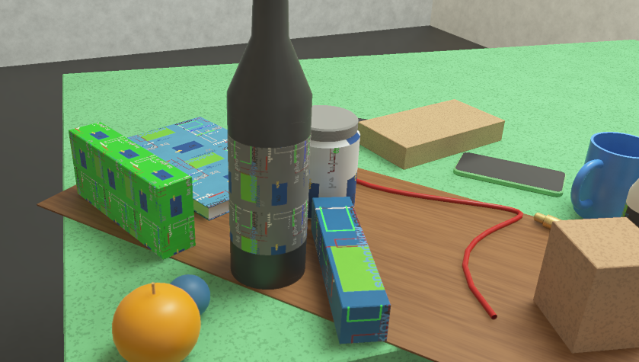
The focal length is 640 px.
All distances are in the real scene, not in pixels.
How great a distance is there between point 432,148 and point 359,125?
4.42 inches

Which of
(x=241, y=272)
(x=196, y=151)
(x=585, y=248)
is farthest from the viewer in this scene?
(x=196, y=151)

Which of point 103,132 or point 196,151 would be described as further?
point 196,151

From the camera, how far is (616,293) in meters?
0.53

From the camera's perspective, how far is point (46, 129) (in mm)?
2568

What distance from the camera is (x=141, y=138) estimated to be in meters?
0.88

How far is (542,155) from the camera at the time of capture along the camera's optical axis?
0.93 m

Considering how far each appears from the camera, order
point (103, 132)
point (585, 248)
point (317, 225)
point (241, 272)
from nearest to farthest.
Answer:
point (585, 248)
point (241, 272)
point (317, 225)
point (103, 132)

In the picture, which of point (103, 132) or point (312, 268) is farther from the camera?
point (103, 132)

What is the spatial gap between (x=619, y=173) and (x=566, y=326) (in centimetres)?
24.5

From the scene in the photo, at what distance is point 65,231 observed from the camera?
0.70m

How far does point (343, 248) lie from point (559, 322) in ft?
0.68

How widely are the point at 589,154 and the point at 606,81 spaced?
586 millimetres

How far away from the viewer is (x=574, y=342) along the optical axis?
55.1cm

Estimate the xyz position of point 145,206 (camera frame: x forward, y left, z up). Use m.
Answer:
(0.646, 0.176, -0.026)

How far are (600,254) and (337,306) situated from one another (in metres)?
0.23

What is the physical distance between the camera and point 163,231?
639mm

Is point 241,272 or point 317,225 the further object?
point 317,225

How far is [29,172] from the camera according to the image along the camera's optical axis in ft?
7.32

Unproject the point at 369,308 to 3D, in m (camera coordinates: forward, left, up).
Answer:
(0.539, -0.042, -0.107)

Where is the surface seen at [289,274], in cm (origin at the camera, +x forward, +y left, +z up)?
(61.8, 2.9, -9.1)

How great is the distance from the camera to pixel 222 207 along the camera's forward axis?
2.415 ft

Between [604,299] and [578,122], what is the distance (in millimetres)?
592
